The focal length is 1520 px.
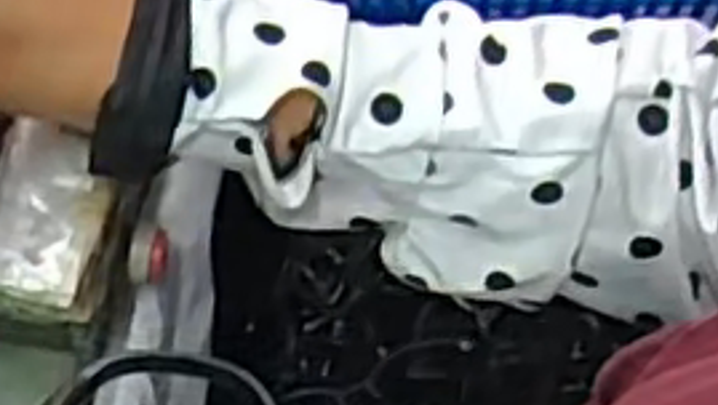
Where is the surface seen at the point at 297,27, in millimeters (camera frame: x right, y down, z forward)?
(-18, -51, 448)

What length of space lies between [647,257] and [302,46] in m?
0.12

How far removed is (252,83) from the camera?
432 mm

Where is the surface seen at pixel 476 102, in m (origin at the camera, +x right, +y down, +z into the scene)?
(0.034, -0.029, 0.444)

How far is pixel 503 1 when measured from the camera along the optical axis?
1.21 metres

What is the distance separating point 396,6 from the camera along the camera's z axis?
120.4 centimetres

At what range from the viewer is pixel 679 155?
1.470 ft

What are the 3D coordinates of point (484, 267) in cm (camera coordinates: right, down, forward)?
(3.8, 2.0, 46.9)

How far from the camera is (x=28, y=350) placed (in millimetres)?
460

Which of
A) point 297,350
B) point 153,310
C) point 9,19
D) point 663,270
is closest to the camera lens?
point 9,19

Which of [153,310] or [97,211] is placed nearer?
[97,211]

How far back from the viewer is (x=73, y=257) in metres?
0.44

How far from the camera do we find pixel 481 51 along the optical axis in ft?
1.49

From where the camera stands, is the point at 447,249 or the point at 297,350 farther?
the point at 297,350

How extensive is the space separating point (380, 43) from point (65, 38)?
95mm

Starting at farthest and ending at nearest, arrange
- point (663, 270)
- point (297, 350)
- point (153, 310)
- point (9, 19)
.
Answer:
point (297, 350) → point (153, 310) → point (663, 270) → point (9, 19)

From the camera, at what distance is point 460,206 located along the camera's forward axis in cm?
45.6

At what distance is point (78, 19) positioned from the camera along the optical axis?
0.42m

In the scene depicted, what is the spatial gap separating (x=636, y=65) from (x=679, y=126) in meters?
0.02

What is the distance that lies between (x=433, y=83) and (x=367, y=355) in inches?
19.69

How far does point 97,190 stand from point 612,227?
153mm

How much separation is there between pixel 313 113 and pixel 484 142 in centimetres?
5.0

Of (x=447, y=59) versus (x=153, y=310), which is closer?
(x=447, y=59)
